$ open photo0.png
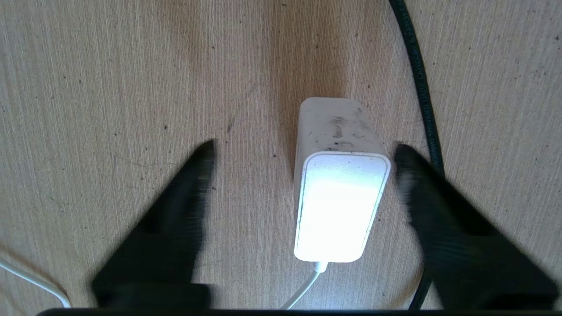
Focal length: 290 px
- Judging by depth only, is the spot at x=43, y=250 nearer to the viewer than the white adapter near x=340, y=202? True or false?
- false
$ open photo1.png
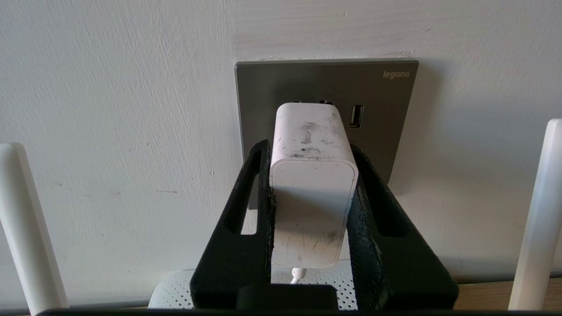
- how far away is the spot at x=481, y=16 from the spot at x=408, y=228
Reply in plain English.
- The direct distance between the spot at x=408, y=228 and the spot at x=481, y=16 works out to 11.6 cm.
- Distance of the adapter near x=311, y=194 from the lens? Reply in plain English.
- The camera is separated from the adapter near x=311, y=194 by 9.8 cm.
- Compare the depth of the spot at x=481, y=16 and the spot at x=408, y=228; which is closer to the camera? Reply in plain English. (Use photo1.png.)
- Comparing the spot at x=481, y=16 and the spot at x=408, y=228, the smaller distance from the camera belongs to the spot at x=408, y=228.
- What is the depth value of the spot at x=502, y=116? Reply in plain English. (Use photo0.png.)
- The depth of the spot at x=502, y=116 is 14.6 cm.
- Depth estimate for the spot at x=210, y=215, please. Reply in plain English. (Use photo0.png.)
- The distance from the camera to the spot at x=210, y=215 is 16.7 cm.
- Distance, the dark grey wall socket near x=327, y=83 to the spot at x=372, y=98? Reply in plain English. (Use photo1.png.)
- The Euclidean distance from the dark grey wall socket near x=327, y=83 to the spot at x=372, y=98 measures 2.5 cm.
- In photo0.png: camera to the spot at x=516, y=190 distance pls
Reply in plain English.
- The camera is separated from the spot at x=516, y=190 by 15.8 cm.
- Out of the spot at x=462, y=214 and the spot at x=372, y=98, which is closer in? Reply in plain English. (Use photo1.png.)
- Between the spot at x=462, y=214 and the spot at x=372, y=98, the one closer to the camera is the spot at x=372, y=98.
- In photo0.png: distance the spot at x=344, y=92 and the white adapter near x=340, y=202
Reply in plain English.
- The Euclidean distance from the spot at x=344, y=92 to the white adapter near x=340, y=202 measures 6.8 cm.
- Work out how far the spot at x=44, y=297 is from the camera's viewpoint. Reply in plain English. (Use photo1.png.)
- Seen from the camera, the spot at x=44, y=297 lies at a depth of 13.3 cm.
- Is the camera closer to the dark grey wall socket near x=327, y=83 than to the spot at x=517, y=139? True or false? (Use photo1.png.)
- true
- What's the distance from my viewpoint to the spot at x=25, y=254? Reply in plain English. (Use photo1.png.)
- The spot at x=25, y=254 has a depth from the camera of 12.6 cm.
